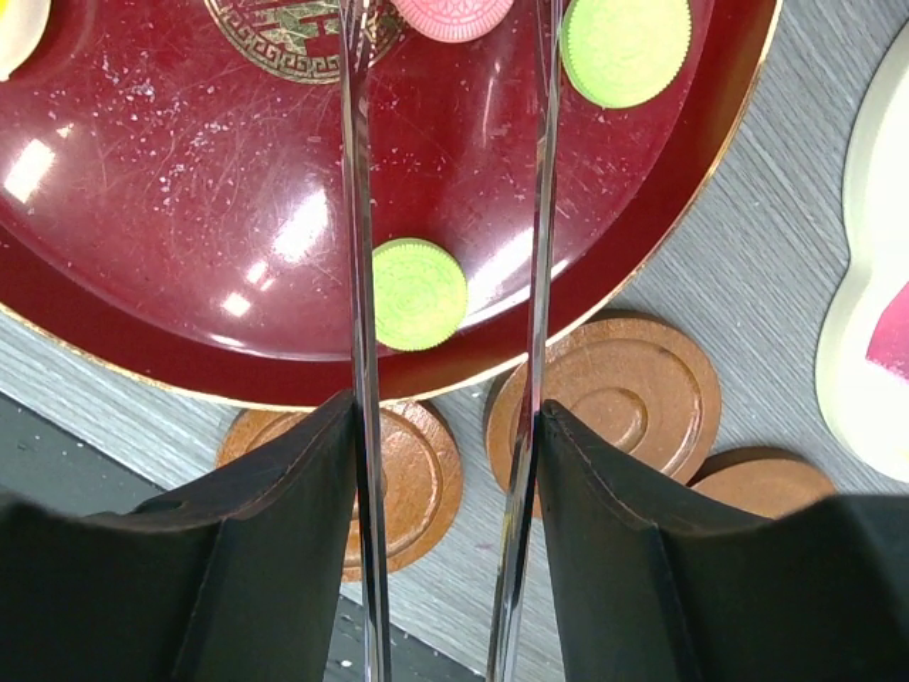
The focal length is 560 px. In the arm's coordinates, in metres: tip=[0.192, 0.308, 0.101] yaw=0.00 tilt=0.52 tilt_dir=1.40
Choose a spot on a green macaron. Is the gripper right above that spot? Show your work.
Green macaron: pixel (418, 280)
Spot straight below the gripper: (431, 319)
Error right in the picture ≈ -0.005 m
Error up in the picture ≈ 0.016 m
Picture right, in the arm's axes = (cos(yaw), sin(yaw)) = (cos(0.00), sin(0.00)) = (1.000, 0.000)
Picture up, in the arm's axes = (-sin(yaw), cos(yaw)) = (0.000, 1.000)
Move = error right * picture right + error up * picture up = -0.005 * (1.000, 0.000) + 0.016 * (0.000, 1.000) = (-0.005, 0.016) m
New position = tip + move = (0.192, 0.308) + (-0.005, 0.016) = (0.187, 0.324) m
Distance to move = sqrt((-0.005)^2 + 0.016^2) = 0.017 m
Lined up (within 0.02 m)? 0.017 < 0.02, so yes
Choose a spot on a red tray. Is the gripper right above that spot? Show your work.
Red tray: pixel (175, 237)
Spot straight below the gripper: (431, 319)
Error right in the picture ≈ -0.094 m
Error up in the picture ≈ 0.032 m
Picture right, in the arm's axes = (cos(yaw), sin(yaw)) = (cos(0.00), sin(0.00)) = (1.000, 0.000)
Picture up, in the arm's axes = (-sin(yaw), cos(yaw)) = (0.000, 1.000)
Move = error right * picture right + error up * picture up = -0.094 * (1.000, 0.000) + 0.032 * (0.000, 1.000) = (-0.094, 0.032) m
New position = tip + move = (0.192, 0.308) + (-0.094, 0.032) = (0.098, 0.340) m
Distance to move = sqrt((-0.094)^2 + 0.032^2) = 0.099 m
Lined up (within 0.02 m)? 0.099 >= 0.02, so no
